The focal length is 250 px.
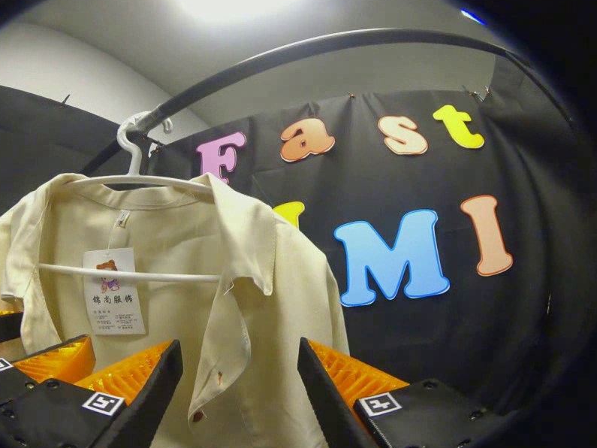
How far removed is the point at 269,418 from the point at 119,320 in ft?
0.58

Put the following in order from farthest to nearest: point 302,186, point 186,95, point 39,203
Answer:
point 302,186, point 186,95, point 39,203

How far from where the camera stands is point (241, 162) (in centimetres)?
100.2

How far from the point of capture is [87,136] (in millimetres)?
751

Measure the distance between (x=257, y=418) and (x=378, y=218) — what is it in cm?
71.8

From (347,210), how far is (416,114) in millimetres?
610

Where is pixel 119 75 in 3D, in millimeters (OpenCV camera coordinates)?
(-1508, -1662, 1357)

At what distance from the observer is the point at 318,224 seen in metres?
0.82

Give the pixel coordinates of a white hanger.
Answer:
(135, 163)

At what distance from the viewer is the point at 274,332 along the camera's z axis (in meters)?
0.18

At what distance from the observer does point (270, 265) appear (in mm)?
184

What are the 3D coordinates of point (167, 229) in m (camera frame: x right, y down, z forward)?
(-0.115, 0.004, 0.189)

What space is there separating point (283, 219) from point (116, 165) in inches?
45.91

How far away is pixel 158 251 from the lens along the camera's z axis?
18.2 centimetres

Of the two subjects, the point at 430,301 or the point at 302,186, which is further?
the point at 302,186

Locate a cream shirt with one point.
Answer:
(248, 318)

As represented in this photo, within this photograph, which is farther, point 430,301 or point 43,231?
point 430,301

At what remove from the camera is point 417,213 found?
0.73 meters

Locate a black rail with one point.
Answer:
(286, 51)

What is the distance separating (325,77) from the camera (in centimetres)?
214.0
